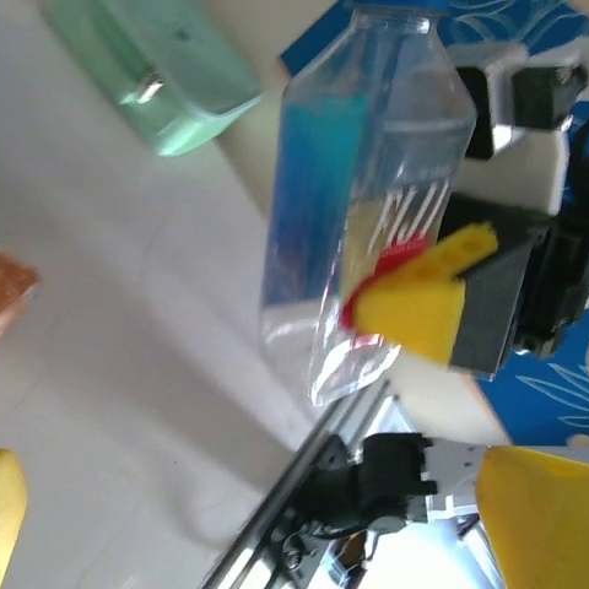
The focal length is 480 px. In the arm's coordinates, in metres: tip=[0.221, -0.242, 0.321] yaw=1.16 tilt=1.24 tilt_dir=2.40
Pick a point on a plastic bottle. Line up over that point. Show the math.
Plastic bottle: pixel (378, 115)
Spot straight below the gripper: left of the picture
Error right in the picture ≈ 0.022 m
Error up in the picture ≈ 0.107 m
Picture right, in the arm's axes = (cos(yaw), sin(yaw)) = (cos(1.16), sin(1.16)) = (0.399, 0.917)
Picture up, in the arm's axes = (-sin(yaw), cos(yaw)) = (-0.917, 0.399)
Move = error right × picture right + error up × picture up = 0.022 × (0.399, 0.917) + 0.107 × (-0.917, 0.399) = (-0.089, 0.063) m
Goal = tip + move = (0.221, -0.242) + (-0.089, 0.063) = (0.132, -0.179) m
Distance to move = √((-0.089)² + 0.063²) = 0.109 m
Already lined up (within 0.02 m)? 0.109 ≥ 0.02, so no
